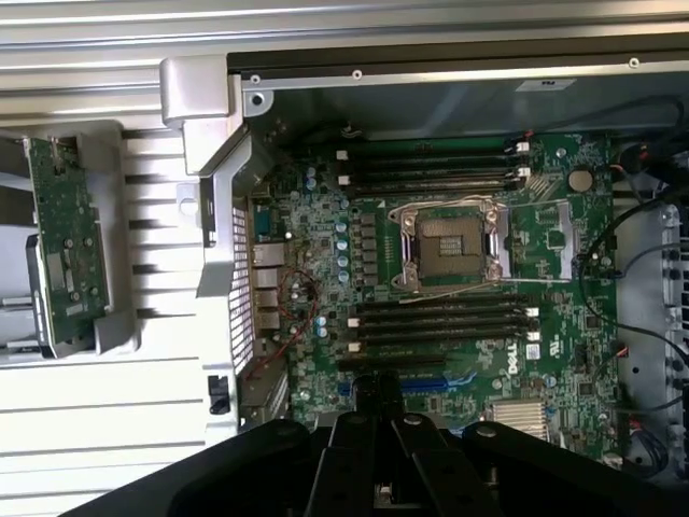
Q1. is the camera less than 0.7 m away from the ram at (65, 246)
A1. yes

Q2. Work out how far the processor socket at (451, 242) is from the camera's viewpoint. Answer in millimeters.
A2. About 359 mm from the camera.

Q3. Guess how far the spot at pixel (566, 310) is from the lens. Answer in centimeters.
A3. About 36.2 cm from the camera.

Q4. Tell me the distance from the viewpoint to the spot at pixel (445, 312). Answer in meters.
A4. 0.359 m, roughly.

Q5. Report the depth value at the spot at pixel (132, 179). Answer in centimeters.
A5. It's roughly 37.2 cm from the lens.

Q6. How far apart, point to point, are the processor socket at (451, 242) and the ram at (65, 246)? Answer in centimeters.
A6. Straight line: 30.3 cm.

